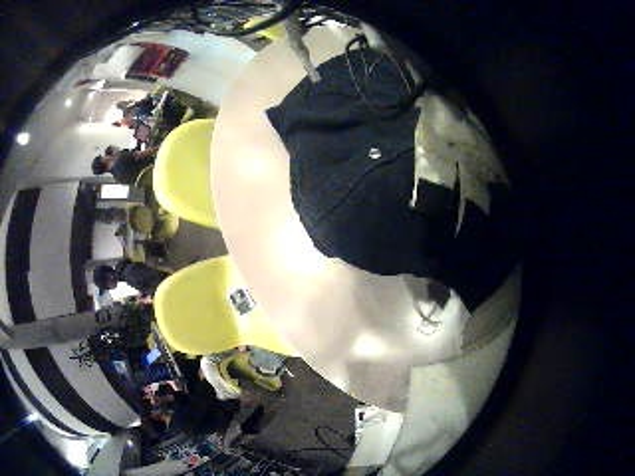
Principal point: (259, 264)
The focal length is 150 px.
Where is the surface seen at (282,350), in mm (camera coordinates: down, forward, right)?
(382, 596, 108)

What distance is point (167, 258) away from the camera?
2.916 meters

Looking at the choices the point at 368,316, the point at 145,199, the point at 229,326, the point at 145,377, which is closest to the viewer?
the point at 368,316

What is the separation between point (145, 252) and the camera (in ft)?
9.070

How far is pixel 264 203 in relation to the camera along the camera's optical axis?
211 mm

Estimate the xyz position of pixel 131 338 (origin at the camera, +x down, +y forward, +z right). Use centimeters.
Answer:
(206.2, 302.4, -349.3)

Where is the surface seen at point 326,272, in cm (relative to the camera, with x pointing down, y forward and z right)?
(1.0, 16.6, 8.0)

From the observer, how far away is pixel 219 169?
27.5 centimetres

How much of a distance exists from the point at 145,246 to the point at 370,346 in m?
3.702

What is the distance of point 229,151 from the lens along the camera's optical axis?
251 mm

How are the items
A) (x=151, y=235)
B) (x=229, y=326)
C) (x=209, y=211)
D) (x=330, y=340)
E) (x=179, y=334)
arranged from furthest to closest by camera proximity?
(x=151, y=235) > (x=229, y=326) > (x=179, y=334) > (x=209, y=211) > (x=330, y=340)

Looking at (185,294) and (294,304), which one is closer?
(294,304)

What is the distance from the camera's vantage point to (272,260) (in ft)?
0.700

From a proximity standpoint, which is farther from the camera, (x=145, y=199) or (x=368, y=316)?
(x=145, y=199)

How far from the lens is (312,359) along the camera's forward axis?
183 mm

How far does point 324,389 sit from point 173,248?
10.064ft

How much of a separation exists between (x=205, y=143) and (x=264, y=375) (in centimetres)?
169.0

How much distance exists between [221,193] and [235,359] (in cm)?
139.8

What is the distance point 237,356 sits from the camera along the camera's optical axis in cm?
123.3

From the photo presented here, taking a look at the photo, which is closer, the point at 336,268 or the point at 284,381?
the point at 336,268

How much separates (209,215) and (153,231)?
2.439 meters

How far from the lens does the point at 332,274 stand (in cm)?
16.1

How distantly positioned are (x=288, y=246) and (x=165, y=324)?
26.37 inches
